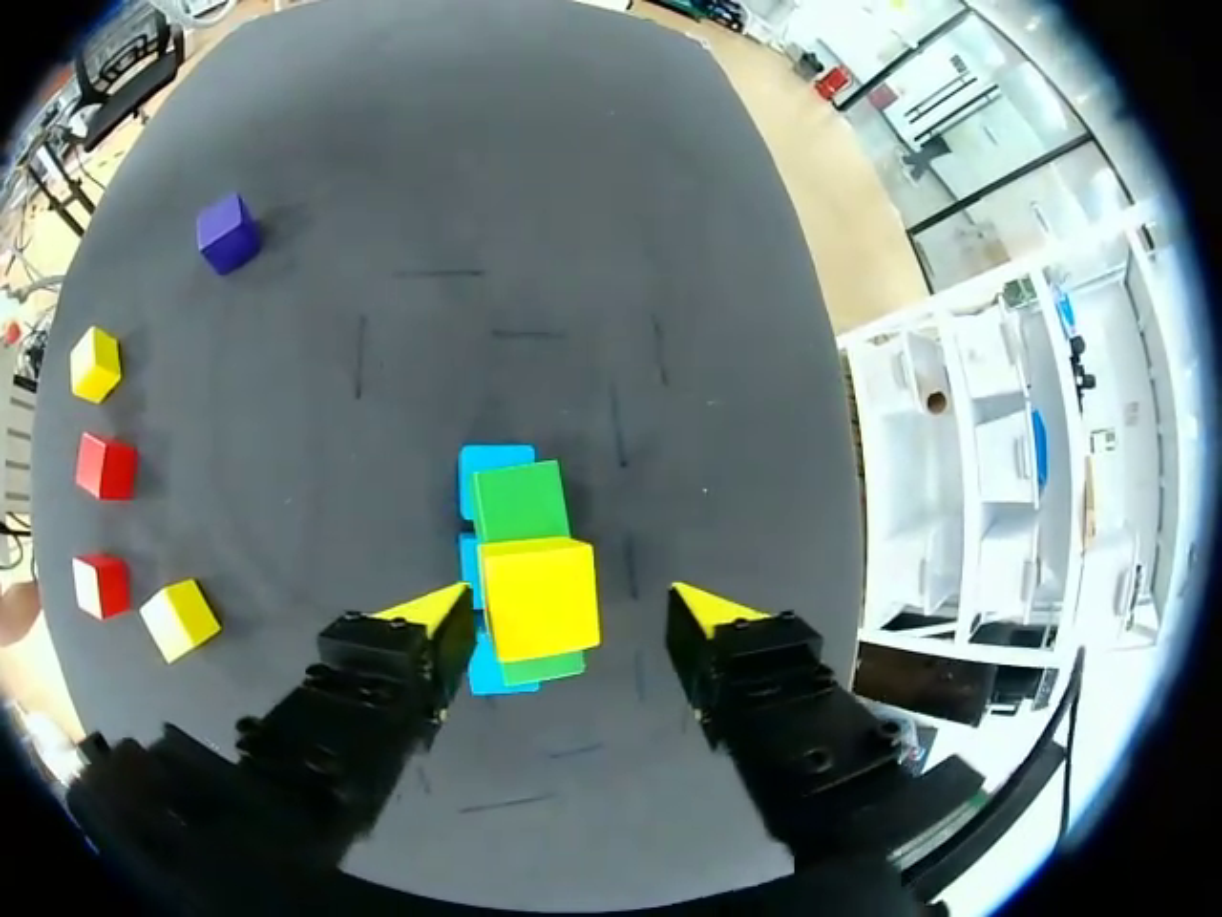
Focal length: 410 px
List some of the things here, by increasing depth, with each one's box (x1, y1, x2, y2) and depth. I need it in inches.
yellow cube: [479, 537, 600, 663], 4.0 in
green cube: [500, 651, 584, 688], 5.0 in
green cube: [474, 460, 571, 543], 5.2 in
blue cube: [468, 629, 540, 695], 5.7 in
blue cube: [458, 533, 483, 611], 6.1 in
blue cube: [458, 443, 537, 522], 6.2 in

